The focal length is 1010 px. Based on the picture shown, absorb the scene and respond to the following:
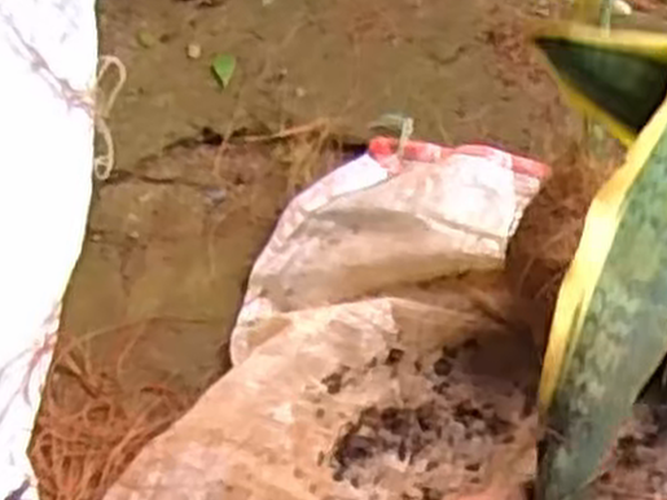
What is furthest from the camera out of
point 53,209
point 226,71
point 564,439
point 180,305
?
point 226,71

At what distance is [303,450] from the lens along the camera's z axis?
57.9 centimetres

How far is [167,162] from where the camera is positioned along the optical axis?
72.4 cm

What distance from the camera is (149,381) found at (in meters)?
0.622

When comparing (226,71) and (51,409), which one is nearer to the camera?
(51,409)

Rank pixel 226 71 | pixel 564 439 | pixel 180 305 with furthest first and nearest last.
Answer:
pixel 226 71 → pixel 180 305 → pixel 564 439

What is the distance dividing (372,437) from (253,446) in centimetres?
6.8

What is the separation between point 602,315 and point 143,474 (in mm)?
315

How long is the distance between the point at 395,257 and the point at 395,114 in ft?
0.388

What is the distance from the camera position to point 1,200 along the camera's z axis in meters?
0.558

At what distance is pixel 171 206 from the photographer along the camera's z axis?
70.4 cm

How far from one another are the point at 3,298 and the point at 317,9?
0.344 m

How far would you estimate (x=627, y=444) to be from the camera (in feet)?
1.806

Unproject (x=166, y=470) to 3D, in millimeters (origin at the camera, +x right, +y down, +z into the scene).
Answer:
(-92, 122, 563)

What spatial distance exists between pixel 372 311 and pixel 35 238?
0.199 metres

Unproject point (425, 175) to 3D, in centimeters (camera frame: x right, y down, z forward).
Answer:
(6.0, -4.9, 65.9)

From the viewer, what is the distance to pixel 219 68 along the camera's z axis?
2.479 feet

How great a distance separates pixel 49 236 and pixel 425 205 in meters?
0.227

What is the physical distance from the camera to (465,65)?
0.717 metres

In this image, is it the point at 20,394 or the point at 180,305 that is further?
the point at 180,305

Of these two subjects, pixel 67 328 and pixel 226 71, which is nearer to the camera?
pixel 67 328

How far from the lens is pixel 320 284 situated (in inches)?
25.12

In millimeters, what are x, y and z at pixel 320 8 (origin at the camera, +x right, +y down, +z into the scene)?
(-10, -184, 776)
